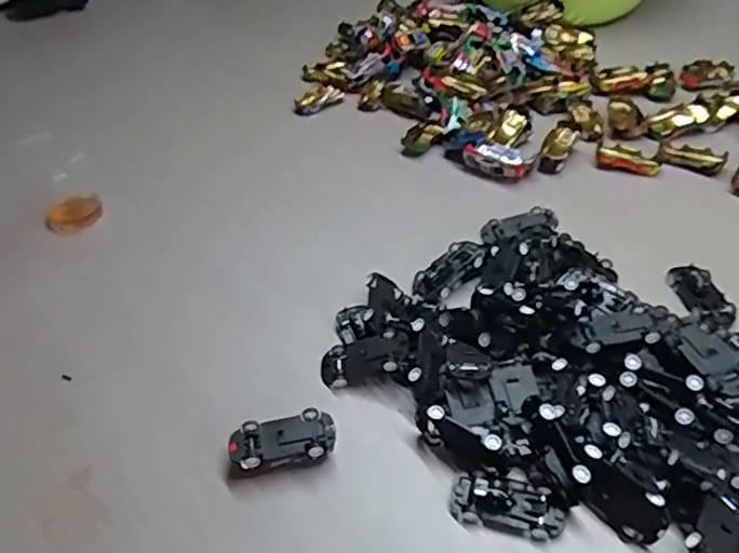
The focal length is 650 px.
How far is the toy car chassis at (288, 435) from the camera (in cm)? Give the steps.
Edge pixels: (227, 452), (335, 428)
Real span ≈ 6.9 cm
Apparent span = √((335 − 227)² + (452 − 428)²) = 111 px
Distance from the camera = focal length × real span ÷ apparent span = 650 × 6.9 ÷ 111 = 40.4 cm
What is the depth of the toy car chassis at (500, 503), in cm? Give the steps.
Edge pixels: (450, 494), (566, 521)
Real span ≈ 6.8 cm
Apparent span = √((566 − 450)² + (521 − 494)²) = 119 px
Distance from the camera = focal length × real span ÷ apparent span = 650 × 6.8 ÷ 119 = 37.1 cm
